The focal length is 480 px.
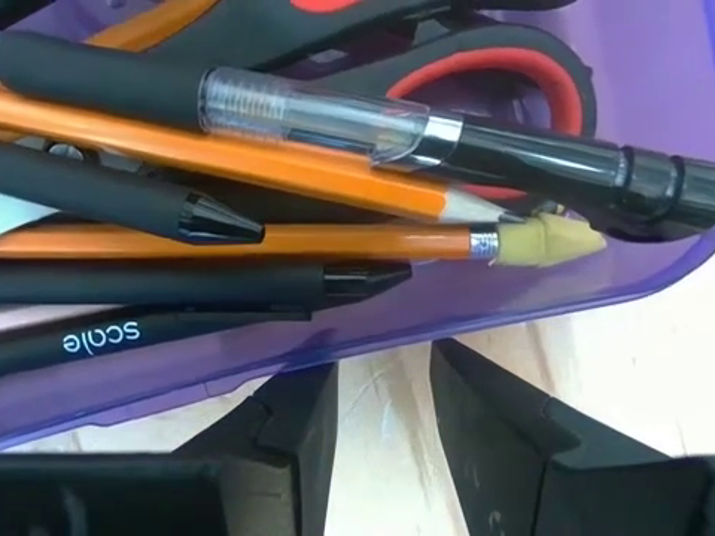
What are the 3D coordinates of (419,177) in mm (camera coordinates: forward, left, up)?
(86, -11, 16)

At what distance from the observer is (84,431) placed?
0.424ft

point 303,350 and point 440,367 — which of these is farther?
point 303,350

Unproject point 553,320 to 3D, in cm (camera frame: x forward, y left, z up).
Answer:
(12.9, -5.1, -1.4)

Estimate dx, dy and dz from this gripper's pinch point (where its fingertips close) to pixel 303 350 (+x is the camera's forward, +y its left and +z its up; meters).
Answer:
(0.018, 0.021, -0.003)

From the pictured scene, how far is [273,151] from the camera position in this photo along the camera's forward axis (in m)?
0.084

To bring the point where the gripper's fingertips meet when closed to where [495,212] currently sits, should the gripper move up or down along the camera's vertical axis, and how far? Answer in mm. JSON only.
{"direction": "up", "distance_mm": 30}

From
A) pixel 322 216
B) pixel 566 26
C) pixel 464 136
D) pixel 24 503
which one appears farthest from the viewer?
pixel 566 26

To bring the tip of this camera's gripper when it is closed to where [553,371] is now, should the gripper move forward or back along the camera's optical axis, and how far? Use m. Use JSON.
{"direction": "forward", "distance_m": 0.021}

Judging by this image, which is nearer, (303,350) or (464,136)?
(464,136)

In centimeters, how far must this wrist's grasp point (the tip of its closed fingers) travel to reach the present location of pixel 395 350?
1.9

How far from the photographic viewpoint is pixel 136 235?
0.096m

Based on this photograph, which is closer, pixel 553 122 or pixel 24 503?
pixel 24 503

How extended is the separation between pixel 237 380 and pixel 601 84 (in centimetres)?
12.3

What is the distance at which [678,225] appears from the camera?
83 millimetres

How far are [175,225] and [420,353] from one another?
72 millimetres

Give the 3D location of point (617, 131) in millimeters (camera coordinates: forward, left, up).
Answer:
(128, -68, 36)

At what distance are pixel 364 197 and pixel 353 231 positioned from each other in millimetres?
13

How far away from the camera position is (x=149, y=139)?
0.270 feet

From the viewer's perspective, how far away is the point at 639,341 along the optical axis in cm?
13.0

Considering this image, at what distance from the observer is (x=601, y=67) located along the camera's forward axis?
0.416ft

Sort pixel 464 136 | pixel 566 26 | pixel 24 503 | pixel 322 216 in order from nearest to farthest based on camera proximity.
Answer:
pixel 24 503 → pixel 464 136 → pixel 322 216 → pixel 566 26

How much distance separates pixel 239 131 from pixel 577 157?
0.183 feet

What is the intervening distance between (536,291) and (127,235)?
10.0cm

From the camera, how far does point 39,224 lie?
0.094 meters

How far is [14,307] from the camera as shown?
104 millimetres
